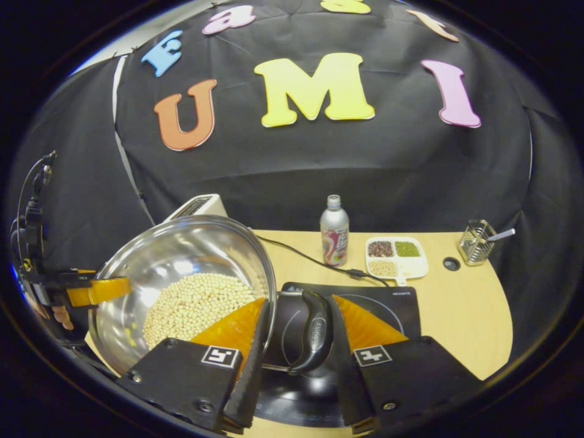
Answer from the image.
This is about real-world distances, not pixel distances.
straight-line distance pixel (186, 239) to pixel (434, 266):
0.541 m
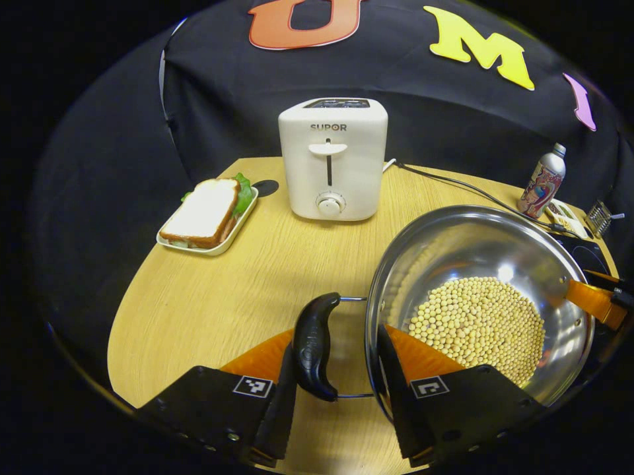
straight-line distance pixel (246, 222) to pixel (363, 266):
0.176 m
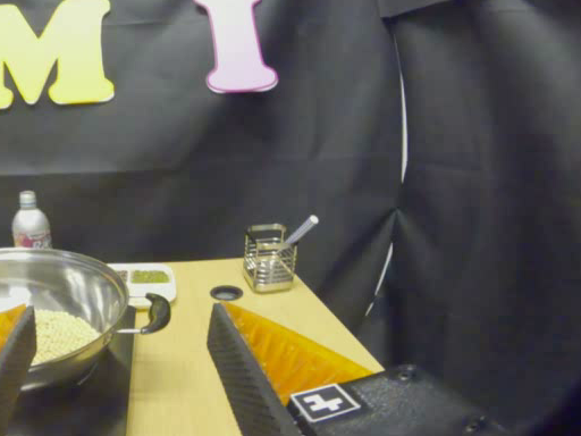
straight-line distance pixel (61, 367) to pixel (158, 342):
0.227 m
